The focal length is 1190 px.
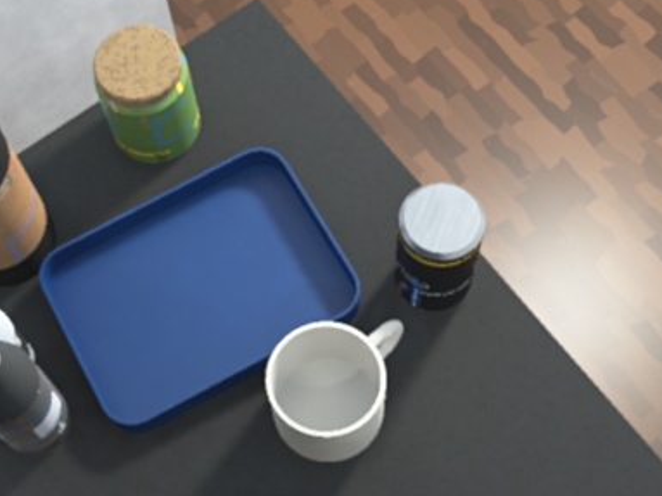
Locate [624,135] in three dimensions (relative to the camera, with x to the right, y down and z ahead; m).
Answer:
(0.461, -0.176, 1.940)

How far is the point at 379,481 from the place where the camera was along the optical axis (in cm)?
97.2

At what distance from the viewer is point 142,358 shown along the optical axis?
1.013 metres

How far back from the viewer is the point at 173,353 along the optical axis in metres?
1.015

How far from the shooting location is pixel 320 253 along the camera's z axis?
1049 mm

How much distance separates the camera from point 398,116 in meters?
1.963

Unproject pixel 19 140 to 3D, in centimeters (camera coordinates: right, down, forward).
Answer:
(-40.8, -14.1, 154.8)

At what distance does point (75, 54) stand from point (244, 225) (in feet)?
1.757

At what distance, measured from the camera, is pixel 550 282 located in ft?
6.054

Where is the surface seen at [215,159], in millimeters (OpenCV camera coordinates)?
(-106, -81, 1091)

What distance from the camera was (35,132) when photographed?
5.104 ft

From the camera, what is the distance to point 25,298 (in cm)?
104.1

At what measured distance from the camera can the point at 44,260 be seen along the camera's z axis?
1043 mm
